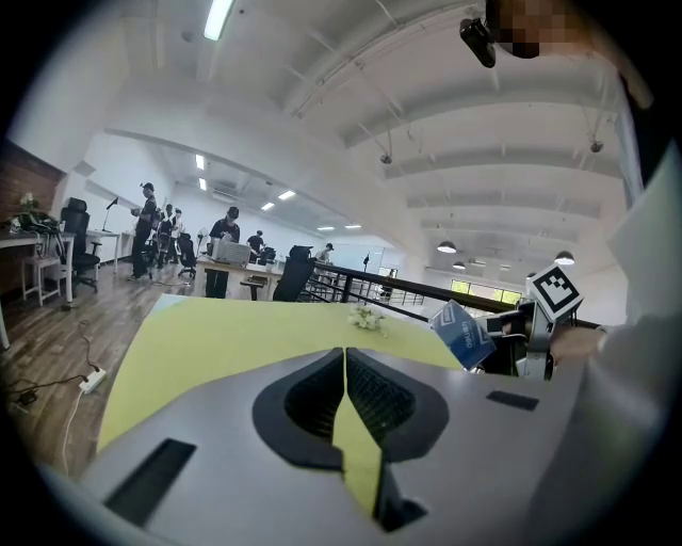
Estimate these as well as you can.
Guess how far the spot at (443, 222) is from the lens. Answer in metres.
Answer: Approx. 5.087 metres.
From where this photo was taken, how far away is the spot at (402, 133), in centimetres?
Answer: Approx. 238.7 centimetres.
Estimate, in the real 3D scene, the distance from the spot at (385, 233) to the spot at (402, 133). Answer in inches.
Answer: Approx. 97.2 inches.
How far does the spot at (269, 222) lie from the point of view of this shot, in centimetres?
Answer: Approx. 569.9 centimetres.
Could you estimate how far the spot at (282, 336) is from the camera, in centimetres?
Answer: Approx. 45.1 centimetres.
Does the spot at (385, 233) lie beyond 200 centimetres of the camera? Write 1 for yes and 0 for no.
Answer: 1
